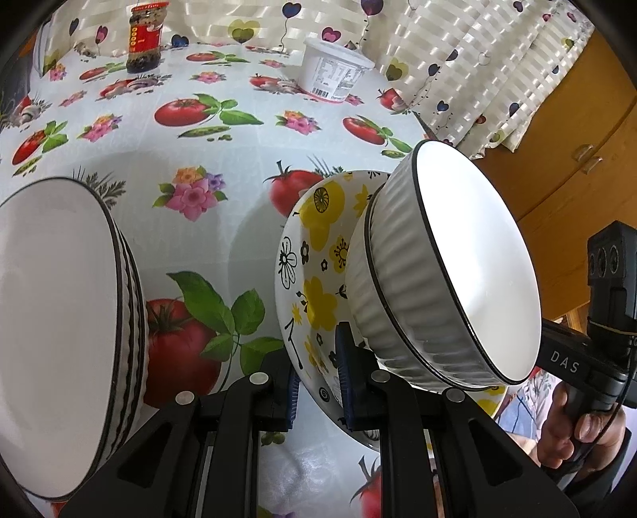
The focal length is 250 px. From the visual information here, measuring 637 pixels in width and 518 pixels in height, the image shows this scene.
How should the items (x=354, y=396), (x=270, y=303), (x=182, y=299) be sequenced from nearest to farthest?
(x=354, y=396)
(x=182, y=299)
(x=270, y=303)

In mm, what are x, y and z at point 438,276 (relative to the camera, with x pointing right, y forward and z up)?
(34, 62, -3)

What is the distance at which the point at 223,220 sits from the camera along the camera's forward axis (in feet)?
0.549

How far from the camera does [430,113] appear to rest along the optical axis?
68.7 cm

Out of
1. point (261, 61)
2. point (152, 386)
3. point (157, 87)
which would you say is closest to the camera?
point (152, 386)

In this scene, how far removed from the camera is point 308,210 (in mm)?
121

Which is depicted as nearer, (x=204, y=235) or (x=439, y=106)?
(x=204, y=235)

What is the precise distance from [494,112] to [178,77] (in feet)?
3.004

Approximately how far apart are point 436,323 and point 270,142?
0.760 ft

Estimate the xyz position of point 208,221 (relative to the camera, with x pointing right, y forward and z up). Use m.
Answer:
(-0.078, 0.162, 0.033)

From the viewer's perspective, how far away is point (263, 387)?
0.072m

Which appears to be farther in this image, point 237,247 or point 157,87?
point 157,87

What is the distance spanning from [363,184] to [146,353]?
0.510 feet

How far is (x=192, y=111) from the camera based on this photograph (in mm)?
211

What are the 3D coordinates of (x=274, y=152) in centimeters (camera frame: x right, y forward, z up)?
(-4.1, 22.1, 11.4)

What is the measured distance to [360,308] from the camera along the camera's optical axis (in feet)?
0.320

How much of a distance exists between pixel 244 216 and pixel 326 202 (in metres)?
0.074

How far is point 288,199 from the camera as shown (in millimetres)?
198

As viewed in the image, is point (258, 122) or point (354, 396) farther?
point (258, 122)

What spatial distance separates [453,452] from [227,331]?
0.130m

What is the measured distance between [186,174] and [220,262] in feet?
0.290

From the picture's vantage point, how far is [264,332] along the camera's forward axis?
0.474 ft

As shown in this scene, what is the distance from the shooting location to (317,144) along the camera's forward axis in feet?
0.824
